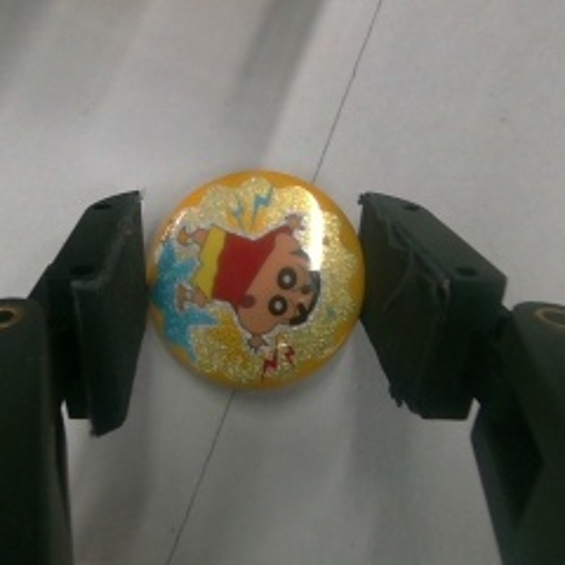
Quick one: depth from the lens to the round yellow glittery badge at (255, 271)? 10.3 cm
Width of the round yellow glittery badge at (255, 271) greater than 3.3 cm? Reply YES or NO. YES
